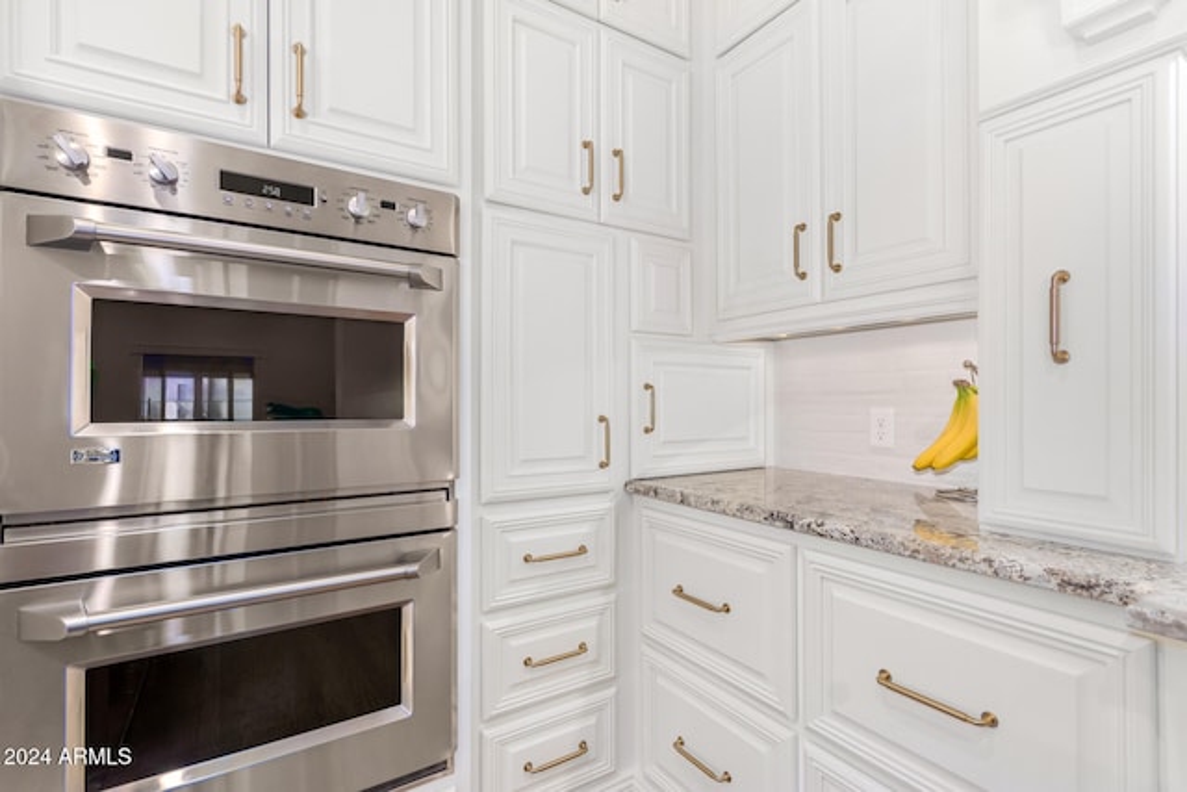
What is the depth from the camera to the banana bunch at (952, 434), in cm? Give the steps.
Edge pixels: (968, 381), (921, 472)
Real span across the line of sight ≈ 25.3 cm
Apparent span = √((968 − 921)² + (472 − 381)²) = 102 px
Focal length ≈ 560 px
Distance from the camera = focal length × real span / apparent span = 560 × 25.3 / 102 = 138.9 cm
